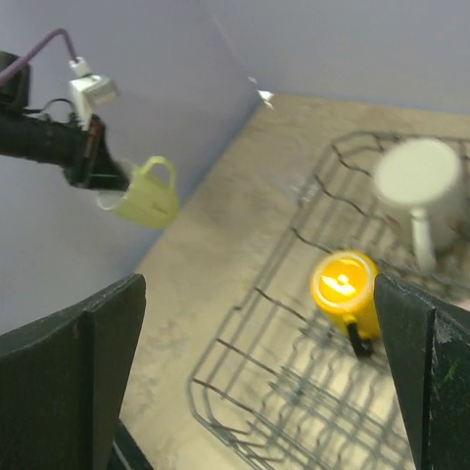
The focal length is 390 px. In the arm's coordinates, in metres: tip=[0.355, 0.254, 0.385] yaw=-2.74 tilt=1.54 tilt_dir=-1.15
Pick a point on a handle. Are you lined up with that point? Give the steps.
Handle: at (422, 237)
Where the gripper would land if lowered vertically: (426, 434)
Gap right in the image ≈ 0.056 m
Gap up in the image ≈ 0.178 m
Image right, in the arm's axes = (cos(yaw), sin(yaw)) = (cos(-2.74), sin(-2.74)) = (-0.920, -0.391)
Image up, in the arm's axes = (-sin(yaw), cos(yaw)) = (0.391, -0.920)
Move = gap right · image right + gap up · image up = 0.056 · (-0.920, -0.391) + 0.178 · (0.391, -0.920) = (0.018, -0.186) m
Goal = tip + move = (0.355, 0.254) + (0.018, -0.186) = (0.373, 0.068) m
Distance to move = √(0.018² + (-0.186)²) = 0.187 m
Lined up (within 0.02 m)? 0.187 ≥ 0.02, so no
